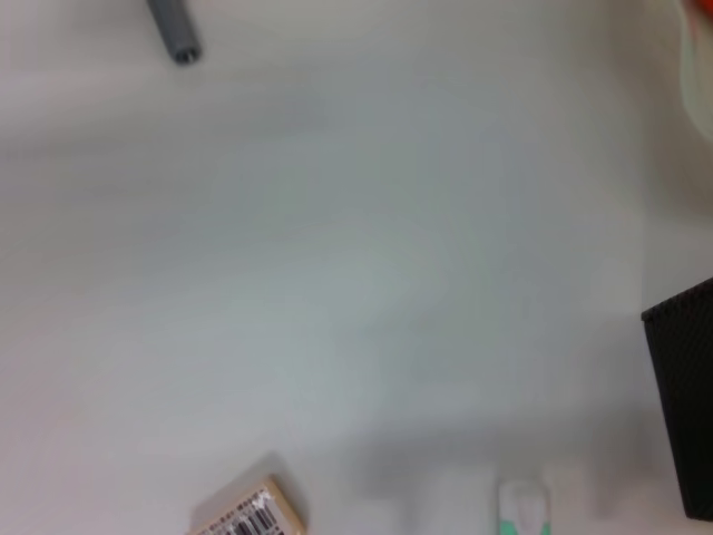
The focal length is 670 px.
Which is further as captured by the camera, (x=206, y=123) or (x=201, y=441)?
(x=206, y=123)

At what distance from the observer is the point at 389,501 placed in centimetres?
22.3

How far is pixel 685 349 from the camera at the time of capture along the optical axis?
21.8 centimetres

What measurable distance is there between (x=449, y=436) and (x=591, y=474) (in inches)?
1.91

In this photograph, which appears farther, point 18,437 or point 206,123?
point 206,123

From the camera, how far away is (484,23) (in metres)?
0.277

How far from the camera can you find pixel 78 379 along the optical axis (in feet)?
0.753

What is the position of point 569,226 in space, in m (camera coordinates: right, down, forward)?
(0.077, -0.016, 0.253)

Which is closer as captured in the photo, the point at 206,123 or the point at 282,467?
the point at 282,467

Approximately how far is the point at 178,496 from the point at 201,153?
123mm

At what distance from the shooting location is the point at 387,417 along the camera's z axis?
0.230 metres

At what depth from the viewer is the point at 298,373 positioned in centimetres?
23.3

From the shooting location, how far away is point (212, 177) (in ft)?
0.829

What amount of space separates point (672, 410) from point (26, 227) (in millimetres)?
234

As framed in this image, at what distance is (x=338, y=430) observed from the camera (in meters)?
0.228

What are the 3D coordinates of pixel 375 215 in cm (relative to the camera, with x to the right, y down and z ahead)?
(0.4, -2.0, 25.1)

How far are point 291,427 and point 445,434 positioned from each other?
0.052 metres

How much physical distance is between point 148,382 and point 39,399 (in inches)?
1.40

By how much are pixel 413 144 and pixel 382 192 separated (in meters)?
0.024

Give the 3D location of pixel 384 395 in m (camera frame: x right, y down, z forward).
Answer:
(0.007, 0.043, 0.232)

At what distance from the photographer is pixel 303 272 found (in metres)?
0.244
